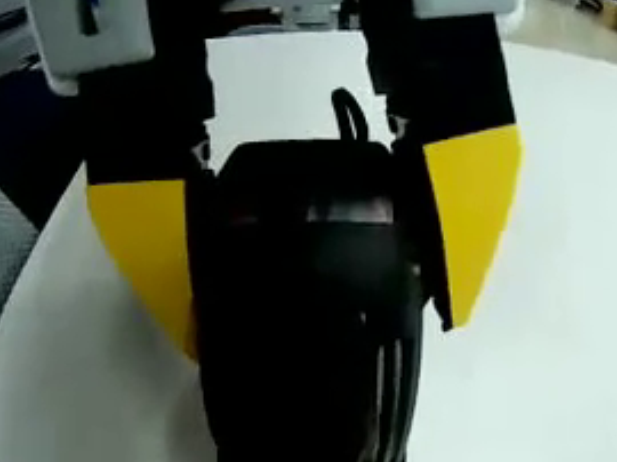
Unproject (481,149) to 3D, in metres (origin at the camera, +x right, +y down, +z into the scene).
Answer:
(0.034, -0.017, 0.093)

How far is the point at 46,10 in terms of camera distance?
80 mm

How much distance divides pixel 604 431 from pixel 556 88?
30.9 cm

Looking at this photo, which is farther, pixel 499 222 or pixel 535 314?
pixel 535 314

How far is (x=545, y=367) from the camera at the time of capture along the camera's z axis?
15.6 centimetres

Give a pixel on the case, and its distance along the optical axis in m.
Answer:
(307, 339), 0.083 m

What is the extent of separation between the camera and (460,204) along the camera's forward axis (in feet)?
0.319

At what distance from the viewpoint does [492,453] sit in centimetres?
13.1

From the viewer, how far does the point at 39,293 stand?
190mm

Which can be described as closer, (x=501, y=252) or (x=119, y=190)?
(x=119, y=190)

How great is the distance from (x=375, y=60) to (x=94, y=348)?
0.142 metres

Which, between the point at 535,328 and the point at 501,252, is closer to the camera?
the point at 535,328

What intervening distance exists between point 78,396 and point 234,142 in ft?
0.556

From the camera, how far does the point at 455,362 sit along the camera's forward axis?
15.9 cm

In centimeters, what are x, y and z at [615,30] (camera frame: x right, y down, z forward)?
(253.7, -184.0, 326.7)

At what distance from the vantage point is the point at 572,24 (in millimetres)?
3185

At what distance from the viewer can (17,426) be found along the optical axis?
0.140m
